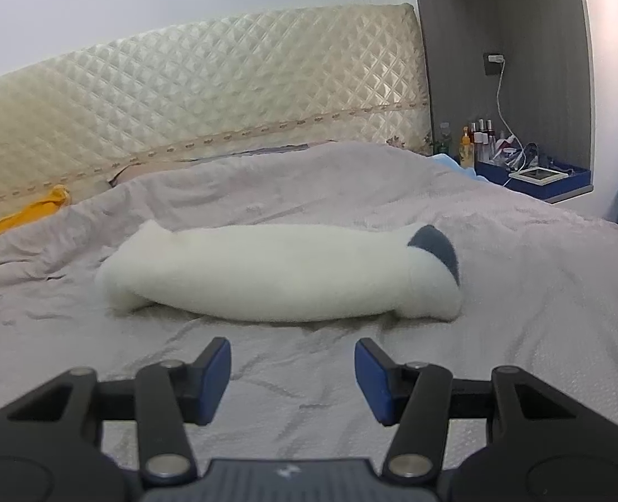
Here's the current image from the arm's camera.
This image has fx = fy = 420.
Q1. Using depth, how far is the spot at pixel (43, 336) from the rolled white fleece garment at (278, 274)? Reply in plain English.
A1. Around 41.3 cm.

Q2. Which one's nearer, the spot at pixel (231, 5) or the spot at pixel (568, 307)? Reply in plain English.
A2. That would be the spot at pixel (568, 307).

Q3. What's the distance to the spot at pixel (569, 271) from the camera position? Reply in plain English.
A3. Its depth is about 52.4 cm.

Q4. What's the depth of the rolled white fleece garment at (278, 274) in this frame? Reply in plain English.
A4. 54.4 cm from the camera.

Q5. Which one is less deep in the scene, the spot at pixel (43, 336) or the spot at pixel (572, 292)? Reply in plain English.
A5. The nearer one is the spot at pixel (572, 292).

Q6. Looking at this photo, what's the depth of the spot at pixel (185, 226)? Reply in plain English.
A6. Roughly 87.6 cm.

